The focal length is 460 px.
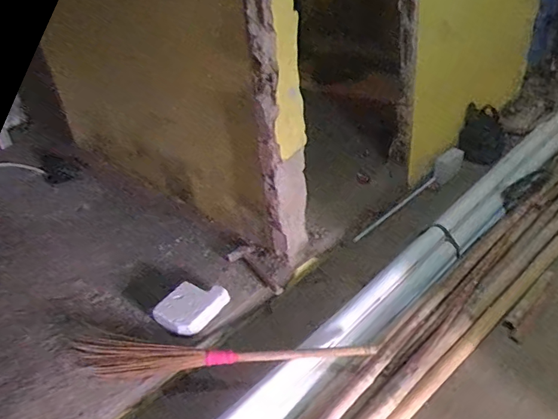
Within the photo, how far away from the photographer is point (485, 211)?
2.32 metres

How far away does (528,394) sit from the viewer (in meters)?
1.56

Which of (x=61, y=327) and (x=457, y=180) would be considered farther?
(x=457, y=180)

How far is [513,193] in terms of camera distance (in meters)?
2.40

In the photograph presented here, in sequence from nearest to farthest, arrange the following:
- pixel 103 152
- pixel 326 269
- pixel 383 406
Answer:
pixel 383 406
pixel 103 152
pixel 326 269

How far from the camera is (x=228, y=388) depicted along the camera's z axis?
5.420 ft

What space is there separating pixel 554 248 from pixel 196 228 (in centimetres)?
166.6

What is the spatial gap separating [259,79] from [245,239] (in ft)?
2.59

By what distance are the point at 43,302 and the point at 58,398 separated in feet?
1.53

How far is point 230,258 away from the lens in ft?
6.99

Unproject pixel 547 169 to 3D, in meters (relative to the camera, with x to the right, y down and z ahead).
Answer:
(1.500, -0.226, 2.585)

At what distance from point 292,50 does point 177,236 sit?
1064 mm

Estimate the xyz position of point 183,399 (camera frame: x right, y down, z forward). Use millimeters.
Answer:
(-335, 669, 1629)

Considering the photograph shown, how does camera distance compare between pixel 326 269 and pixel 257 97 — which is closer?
pixel 257 97

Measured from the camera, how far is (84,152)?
203.6 cm

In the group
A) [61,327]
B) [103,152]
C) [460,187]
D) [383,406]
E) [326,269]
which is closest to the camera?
[383,406]

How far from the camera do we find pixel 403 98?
7.717 ft

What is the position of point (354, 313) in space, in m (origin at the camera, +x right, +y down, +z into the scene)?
(0.287, 0.394, 1.748)

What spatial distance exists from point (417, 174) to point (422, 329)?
1066mm

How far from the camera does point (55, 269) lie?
2178mm

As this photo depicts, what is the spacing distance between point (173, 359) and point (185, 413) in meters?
0.21

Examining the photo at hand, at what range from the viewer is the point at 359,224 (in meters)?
2.29

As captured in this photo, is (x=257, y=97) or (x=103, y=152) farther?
(x=103, y=152)
